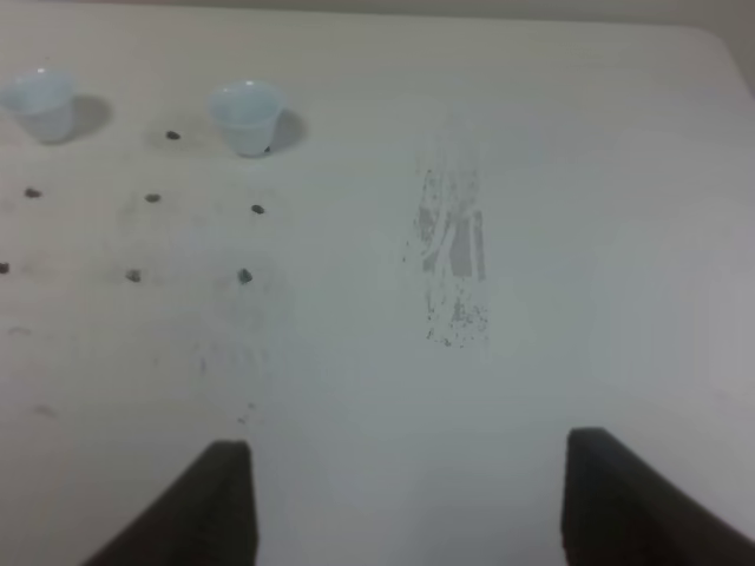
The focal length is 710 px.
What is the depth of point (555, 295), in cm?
47.3
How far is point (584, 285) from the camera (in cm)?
47.9
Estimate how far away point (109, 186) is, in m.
0.529
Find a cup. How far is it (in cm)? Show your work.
Location: (244, 106)
Endpoints: (209, 104), (275, 126)
Size in pixels = √((275 - 209)² + (126 - 104)²) = 70 px
Real size ≈ 5.3 cm
Depth = focal length × real size / size in pixels = 710 × 5.3 / 70 = 53.8 cm
